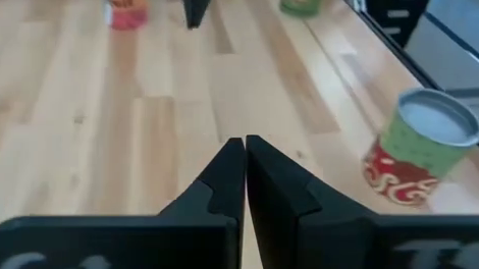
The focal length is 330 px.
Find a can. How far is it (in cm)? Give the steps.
Location: (431, 135)
Edge pixels: (374, 189), (457, 100)
Apparent span = sqrt((457 - 374)^2 + (189 - 100)^2) = 122 px
Real span: about 10.3 cm
Depth = focal length * real span / apparent span = 330 * 10.3 / 122 = 27.9 cm
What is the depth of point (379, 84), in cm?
41.8
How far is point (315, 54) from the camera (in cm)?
46.2
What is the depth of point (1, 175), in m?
0.294
